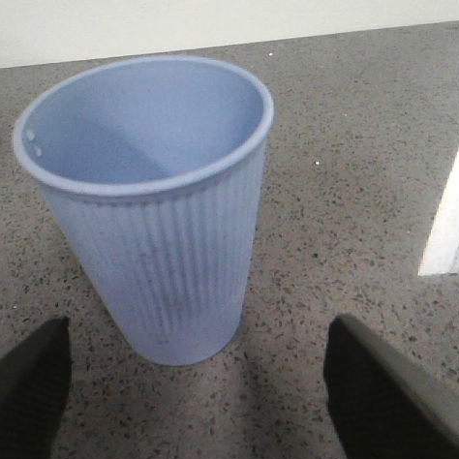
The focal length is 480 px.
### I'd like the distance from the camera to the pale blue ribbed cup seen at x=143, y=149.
About 200 mm

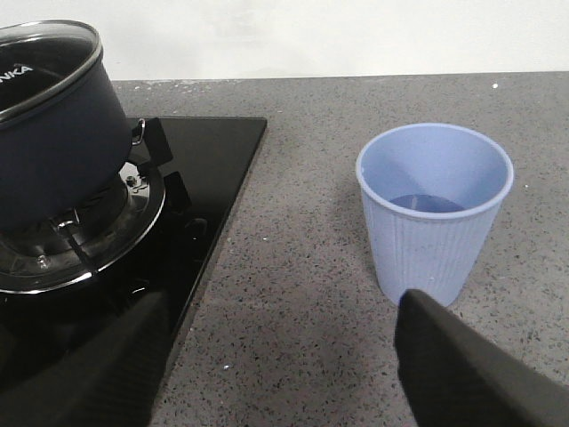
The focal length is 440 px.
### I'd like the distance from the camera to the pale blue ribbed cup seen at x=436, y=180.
About 290 mm

